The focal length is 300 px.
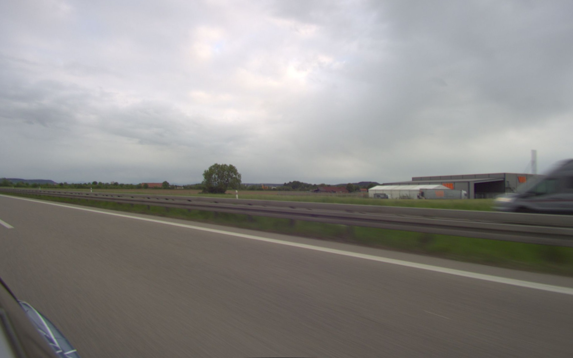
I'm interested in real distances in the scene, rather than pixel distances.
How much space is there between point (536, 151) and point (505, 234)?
1732 centimetres

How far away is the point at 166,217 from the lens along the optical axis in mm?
13319

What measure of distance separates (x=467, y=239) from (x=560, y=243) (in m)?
1.49

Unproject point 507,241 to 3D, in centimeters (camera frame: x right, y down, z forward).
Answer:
(456, 126, 603)

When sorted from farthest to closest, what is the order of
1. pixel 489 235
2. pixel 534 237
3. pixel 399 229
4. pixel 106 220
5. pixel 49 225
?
pixel 106 220 > pixel 49 225 > pixel 399 229 > pixel 489 235 > pixel 534 237

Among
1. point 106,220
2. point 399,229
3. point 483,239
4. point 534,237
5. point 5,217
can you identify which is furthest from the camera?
point 5,217

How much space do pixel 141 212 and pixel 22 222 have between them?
4727 millimetres

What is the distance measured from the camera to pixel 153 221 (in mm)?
11877

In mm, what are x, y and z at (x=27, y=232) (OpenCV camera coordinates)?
(-7810, 1627, 9113)

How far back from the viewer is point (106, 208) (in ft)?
57.9

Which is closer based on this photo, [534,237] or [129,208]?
[534,237]

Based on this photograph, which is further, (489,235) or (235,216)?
(235,216)

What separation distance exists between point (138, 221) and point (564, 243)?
12.5 meters

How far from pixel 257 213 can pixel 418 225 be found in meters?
5.05

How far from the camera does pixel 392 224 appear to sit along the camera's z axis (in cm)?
690

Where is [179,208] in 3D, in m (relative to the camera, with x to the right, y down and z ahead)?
(-4.50, 1.31, 13.08)

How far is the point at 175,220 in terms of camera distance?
12.3 m

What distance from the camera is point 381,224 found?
7.12 metres

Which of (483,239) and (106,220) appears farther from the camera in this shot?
(106,220)

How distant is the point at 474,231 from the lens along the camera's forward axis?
5.87 m

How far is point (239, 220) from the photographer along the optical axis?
438 inches

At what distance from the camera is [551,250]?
5329mm

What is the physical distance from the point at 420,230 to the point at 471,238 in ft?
3.31
